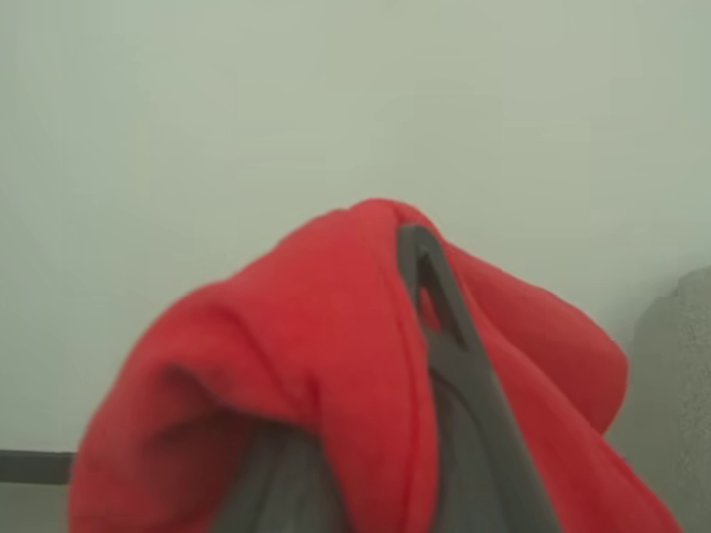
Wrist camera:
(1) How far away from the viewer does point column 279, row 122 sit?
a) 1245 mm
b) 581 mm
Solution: b)
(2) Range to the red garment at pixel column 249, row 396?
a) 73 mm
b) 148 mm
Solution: a)
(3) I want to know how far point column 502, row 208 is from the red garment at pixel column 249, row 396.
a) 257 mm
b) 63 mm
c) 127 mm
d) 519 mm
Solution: d)
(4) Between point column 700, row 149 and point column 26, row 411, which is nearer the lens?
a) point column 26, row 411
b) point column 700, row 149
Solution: b)
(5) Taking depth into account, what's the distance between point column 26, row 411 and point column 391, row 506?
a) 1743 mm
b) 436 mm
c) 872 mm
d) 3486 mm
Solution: c)
